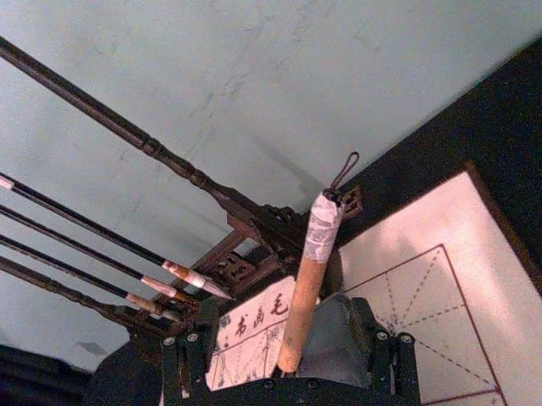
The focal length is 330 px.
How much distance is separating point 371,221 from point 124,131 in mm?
232

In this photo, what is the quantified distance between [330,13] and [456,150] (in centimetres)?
16.2

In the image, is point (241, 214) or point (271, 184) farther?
point (271, 184)

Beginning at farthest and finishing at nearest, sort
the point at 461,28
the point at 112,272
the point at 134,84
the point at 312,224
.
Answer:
the point at 112,272 > the point at 134,84 > the point at 461,28 > the point at 312,224

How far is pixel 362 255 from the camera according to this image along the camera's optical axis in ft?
1.009

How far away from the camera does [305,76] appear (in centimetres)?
32.2

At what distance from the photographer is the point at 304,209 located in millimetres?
444

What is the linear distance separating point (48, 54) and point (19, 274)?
23.4 centimetres

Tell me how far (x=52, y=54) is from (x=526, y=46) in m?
0.438

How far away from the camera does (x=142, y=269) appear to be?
21.99 inches

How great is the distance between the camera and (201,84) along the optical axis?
1.098 ft

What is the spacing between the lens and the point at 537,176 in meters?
0.221

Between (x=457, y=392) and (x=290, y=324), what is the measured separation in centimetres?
10.4

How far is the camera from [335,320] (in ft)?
0.687

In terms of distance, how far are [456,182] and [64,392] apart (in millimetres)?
1056

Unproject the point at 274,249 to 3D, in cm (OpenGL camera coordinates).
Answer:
(0.5, -3.8, -27.8)

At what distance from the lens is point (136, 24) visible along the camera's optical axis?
299 mm

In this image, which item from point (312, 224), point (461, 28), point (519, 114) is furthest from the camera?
point (461, 28)

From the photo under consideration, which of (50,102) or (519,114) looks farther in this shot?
(50,102)

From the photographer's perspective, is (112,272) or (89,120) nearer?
(89,120)

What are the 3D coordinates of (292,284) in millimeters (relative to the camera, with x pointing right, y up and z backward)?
(26, -90, -367)

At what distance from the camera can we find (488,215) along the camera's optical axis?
22.8cm

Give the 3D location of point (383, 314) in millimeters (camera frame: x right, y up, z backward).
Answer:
(88, -86, -257)
